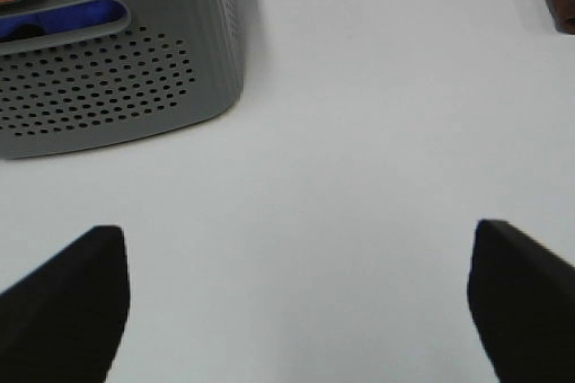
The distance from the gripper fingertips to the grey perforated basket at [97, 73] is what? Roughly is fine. 33 cm
